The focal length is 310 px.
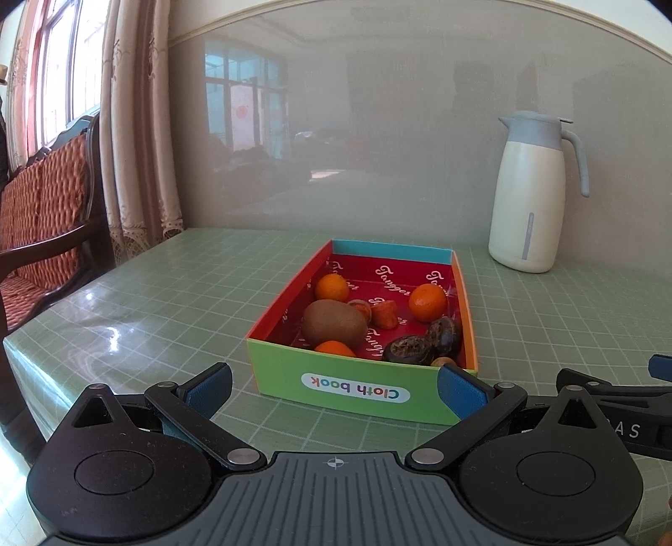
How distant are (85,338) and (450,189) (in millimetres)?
653

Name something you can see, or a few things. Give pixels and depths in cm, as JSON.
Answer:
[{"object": "brown kiwi", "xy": [334, 322], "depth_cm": 27.6}, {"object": "cream thermos jug", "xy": [531, 198], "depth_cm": 40.7}, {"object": "colourful cardboard box", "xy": [353, 389], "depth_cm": 21.5}]

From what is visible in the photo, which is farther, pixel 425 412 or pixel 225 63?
pixel 225 63

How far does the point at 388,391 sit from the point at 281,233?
494 mm

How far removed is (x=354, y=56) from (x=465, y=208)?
0.380m

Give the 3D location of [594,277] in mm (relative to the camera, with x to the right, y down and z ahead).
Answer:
(472, -23, 429)

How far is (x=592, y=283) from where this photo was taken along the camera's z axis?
1.344 feet

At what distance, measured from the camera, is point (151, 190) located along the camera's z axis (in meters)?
0.682

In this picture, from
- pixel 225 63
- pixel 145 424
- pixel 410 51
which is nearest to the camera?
pixel 145 424

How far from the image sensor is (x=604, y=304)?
0.352 metres

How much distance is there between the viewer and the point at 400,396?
8.17 inches

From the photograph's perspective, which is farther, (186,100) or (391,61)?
(186,100)

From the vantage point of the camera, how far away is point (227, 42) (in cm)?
54.5

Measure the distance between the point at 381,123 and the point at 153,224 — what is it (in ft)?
1.998

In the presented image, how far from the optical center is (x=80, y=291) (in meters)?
0.413

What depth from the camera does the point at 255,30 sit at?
51.8cm

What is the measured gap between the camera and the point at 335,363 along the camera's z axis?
20.6 centimetres

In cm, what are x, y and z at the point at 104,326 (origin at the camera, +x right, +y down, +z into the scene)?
(-30.2, 4.8, 32.7)
